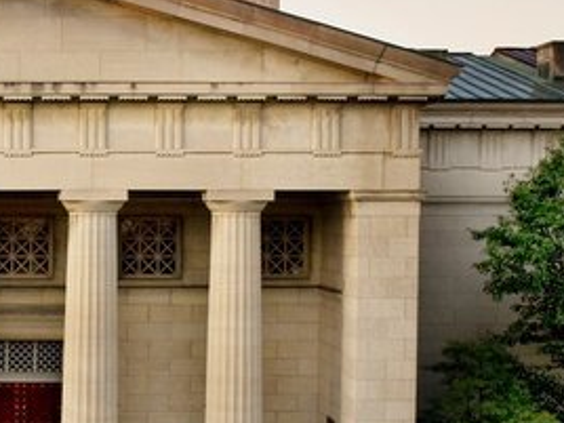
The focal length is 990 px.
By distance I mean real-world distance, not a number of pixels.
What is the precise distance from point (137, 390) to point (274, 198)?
5.29 m

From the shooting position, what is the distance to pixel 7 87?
1801 centimetres

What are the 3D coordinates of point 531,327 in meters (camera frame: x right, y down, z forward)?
(5.10, 2.44, 21.87)

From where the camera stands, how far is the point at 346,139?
19573 millimetres

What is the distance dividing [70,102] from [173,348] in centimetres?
632

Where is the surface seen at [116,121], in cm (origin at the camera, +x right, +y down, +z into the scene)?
(-313, -173, 1869)

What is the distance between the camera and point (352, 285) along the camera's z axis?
19.6 metres

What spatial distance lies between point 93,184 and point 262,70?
3.84m

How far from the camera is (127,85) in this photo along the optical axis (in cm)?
1848

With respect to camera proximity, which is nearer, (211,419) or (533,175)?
(211,419)

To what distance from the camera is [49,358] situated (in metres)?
21.6

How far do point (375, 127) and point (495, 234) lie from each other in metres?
3.47

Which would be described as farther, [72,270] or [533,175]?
[533,175]

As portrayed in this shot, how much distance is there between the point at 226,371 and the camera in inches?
747

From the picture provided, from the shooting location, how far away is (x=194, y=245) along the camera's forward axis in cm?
2197

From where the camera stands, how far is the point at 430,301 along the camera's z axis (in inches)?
948

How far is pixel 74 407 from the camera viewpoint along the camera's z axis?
18.3 metres

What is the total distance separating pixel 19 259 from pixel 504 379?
1032 centimetres

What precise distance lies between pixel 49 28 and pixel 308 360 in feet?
30.3

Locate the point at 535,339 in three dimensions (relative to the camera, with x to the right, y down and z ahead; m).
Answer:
(5.18, 2.70, 21.86)
